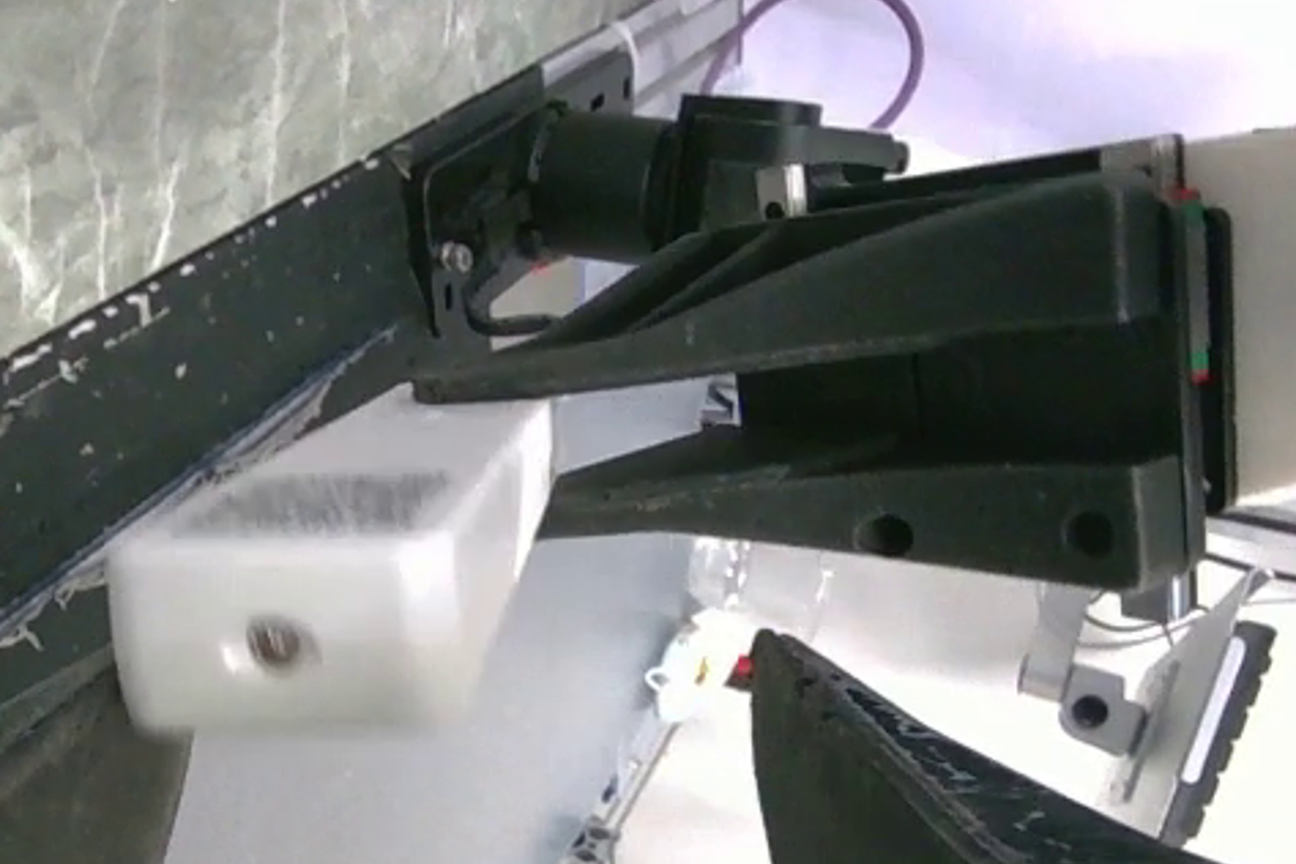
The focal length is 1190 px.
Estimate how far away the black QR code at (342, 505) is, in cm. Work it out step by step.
Real size ≈ 2.4 cm
Edges: (205, 509), (429, 503)
Size in the image = √((429 − 205)² + (509 − 503)²) = 224 px
Depth = focal length × real size / size in the image = 1190 × 2.4 / 224 = 12.8 cm
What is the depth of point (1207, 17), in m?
0.606
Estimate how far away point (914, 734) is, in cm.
10.6
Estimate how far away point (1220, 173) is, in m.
0.181
